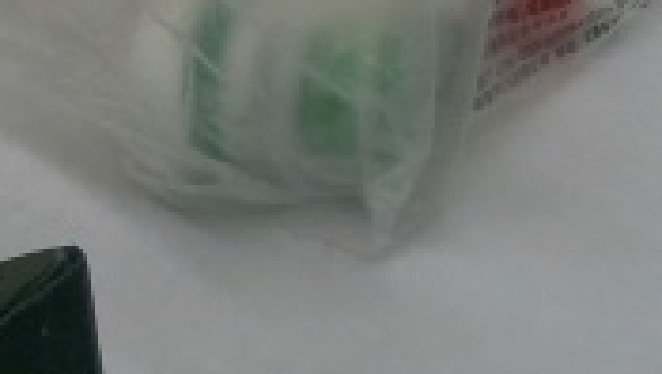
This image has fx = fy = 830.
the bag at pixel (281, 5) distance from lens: 15cm
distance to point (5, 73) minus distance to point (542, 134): 4cm
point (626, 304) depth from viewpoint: 15cm
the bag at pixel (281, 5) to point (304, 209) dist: 5cm
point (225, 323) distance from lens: 16cm
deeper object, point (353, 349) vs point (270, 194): point (270, 194)
